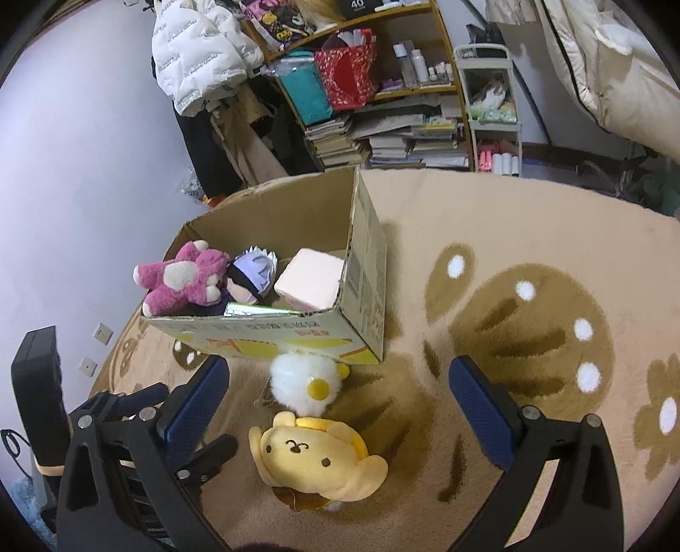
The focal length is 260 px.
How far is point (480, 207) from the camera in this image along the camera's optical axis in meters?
0.287

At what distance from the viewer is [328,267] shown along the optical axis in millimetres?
231

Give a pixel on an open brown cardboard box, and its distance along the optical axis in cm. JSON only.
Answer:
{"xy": [366, 272], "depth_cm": 19.4}

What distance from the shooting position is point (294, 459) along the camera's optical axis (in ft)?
0.517

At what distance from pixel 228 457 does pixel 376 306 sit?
0.163m

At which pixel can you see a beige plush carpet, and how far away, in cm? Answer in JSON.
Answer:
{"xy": [489, 204], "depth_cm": 28.6}

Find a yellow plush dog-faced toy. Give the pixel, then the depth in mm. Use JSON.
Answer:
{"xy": [315, 459], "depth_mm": 155}

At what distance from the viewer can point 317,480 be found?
148mm

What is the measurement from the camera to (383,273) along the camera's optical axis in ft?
0.854

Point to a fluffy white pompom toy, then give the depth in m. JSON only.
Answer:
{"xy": [298, 378], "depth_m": 0.189}

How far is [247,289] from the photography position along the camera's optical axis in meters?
0.280

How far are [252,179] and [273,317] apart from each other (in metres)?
1.182

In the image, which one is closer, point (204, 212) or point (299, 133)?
point (299, 133)

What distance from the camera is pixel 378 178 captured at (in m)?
0.414

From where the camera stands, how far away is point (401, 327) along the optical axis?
0.235 m

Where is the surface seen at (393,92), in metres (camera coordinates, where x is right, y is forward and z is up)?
(0.195, 0.753, 0.683)

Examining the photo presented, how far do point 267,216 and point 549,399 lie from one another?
325mm

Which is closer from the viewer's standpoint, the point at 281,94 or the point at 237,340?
the point at 237,340

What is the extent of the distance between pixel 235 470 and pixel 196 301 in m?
0.187

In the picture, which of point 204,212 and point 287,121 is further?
point 204,212

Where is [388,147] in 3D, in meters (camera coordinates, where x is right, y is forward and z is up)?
(0.202, 0.961, 0.552)
